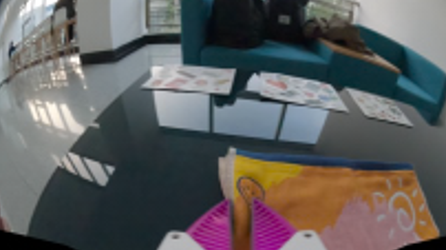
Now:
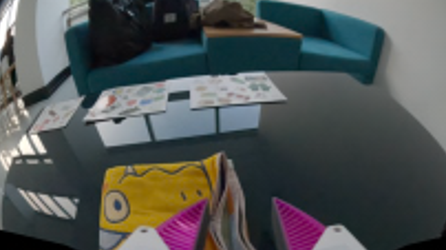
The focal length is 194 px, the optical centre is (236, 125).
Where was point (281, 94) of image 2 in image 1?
[407, 121]
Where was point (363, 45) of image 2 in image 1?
[435, 89]
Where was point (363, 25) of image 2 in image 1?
[436, 71]
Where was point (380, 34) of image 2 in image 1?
out of view
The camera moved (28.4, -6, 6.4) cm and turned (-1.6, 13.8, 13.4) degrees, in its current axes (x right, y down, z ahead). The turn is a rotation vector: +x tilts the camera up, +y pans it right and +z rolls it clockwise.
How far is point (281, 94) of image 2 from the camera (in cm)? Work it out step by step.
Match in image 1: (407, 121)
Lens distortion: too large to triangulate
Depth by eye ≈ 44.4 cm
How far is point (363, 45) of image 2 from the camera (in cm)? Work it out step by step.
Match in image 1: (435, 89)
Lens distortion: too large to triangulate
Depth by eye ≈ 101.5 cm
